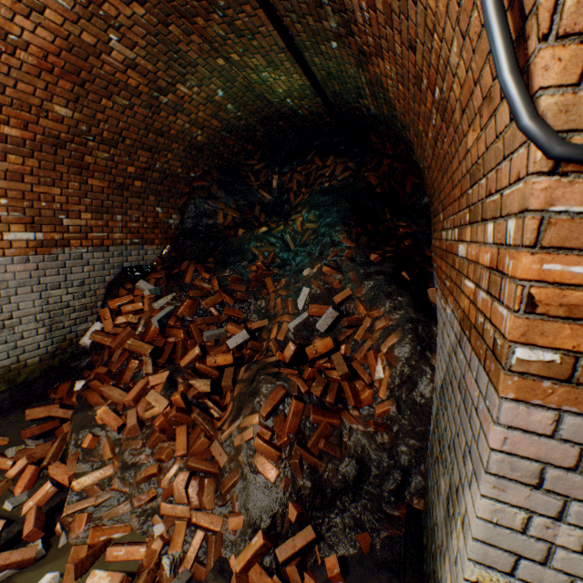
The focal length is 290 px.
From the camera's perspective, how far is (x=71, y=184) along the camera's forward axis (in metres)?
3.75

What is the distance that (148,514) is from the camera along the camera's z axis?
2617 millimetres

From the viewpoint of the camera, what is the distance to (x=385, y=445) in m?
2.53

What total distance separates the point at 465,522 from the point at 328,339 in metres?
2.22

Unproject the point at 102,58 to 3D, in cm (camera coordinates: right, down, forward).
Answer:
(-203, -250, 313)

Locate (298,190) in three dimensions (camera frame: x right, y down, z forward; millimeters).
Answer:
(134, -1976, 5723)

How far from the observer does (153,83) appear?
3.69 m

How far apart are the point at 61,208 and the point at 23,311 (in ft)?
4.44

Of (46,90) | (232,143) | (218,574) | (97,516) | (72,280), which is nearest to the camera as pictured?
(218,574)

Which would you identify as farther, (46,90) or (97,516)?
(46,90)

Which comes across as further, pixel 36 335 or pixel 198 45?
pixel 36 335

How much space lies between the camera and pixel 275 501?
2.42 m

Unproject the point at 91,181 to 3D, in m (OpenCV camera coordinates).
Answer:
(-2.72, -1.49, 3.96)

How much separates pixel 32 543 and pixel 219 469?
1576mm

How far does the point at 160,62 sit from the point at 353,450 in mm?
4718

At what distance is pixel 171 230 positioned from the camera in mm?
5508

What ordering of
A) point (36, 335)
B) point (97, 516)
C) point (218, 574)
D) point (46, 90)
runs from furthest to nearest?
point (36, 335), point (46, 90), point (97, 516), point (218, 574)

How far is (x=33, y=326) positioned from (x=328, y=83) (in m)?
5.08

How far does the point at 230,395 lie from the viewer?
3367 millimetres

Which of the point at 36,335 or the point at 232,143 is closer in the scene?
the point at 36,335

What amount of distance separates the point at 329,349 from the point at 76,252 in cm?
365

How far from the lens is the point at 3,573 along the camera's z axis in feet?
7.38

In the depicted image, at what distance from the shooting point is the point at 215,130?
5.08 metres
